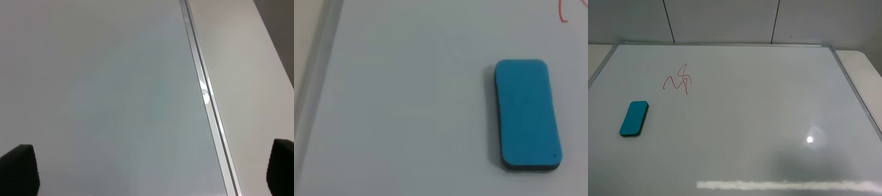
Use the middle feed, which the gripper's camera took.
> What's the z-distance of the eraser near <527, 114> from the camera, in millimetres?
391mm
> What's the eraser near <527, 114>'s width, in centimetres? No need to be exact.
5cm
